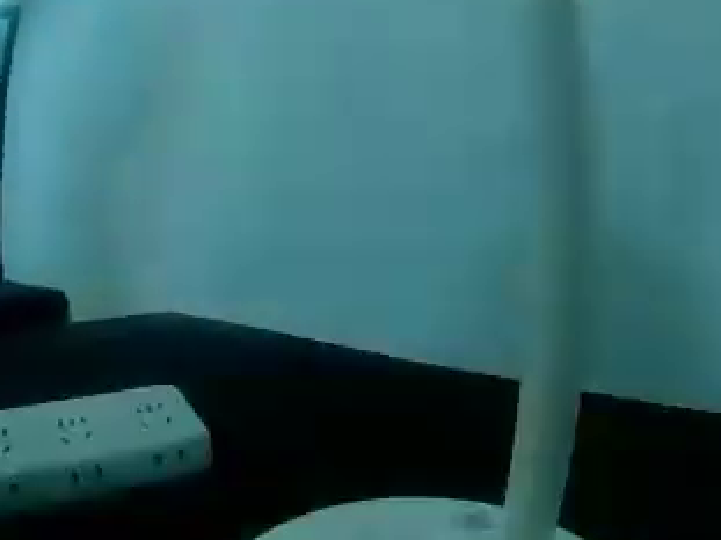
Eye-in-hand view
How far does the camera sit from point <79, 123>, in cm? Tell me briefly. The z-distance from the camera to point <79, 123> is 115.1 cm.
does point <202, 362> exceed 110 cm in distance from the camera no
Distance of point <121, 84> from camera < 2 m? yes
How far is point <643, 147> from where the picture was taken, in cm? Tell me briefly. Seen from the camera, point <643, 147> lies at a depth of 35.5 cm.
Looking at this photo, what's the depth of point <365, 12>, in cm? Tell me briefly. In camera coordinates, point <365, 12> has a depth of 53.5 cm.
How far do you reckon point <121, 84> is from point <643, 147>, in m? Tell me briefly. Measured in 3D, the distance from point <121, 84> to point <643, 147> is 1.033 m.
